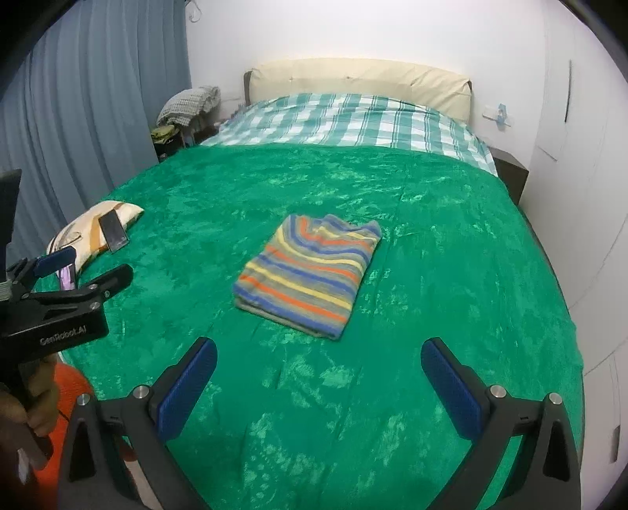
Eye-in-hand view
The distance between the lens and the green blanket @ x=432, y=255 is 0.453 m.
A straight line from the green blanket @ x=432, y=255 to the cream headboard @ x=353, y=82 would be 1.387 m long.
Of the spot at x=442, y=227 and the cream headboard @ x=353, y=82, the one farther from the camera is the cream headboard @ x=353, y=82.
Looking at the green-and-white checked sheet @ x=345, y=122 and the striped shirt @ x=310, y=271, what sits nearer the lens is the striped shirt.
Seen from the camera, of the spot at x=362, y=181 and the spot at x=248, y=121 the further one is the spot at x=248, y=121.
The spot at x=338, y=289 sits 0.395 m from the camera.
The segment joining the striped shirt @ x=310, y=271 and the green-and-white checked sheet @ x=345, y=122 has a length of 1.109 m.
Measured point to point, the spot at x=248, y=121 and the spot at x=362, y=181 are 1.177 m apart.
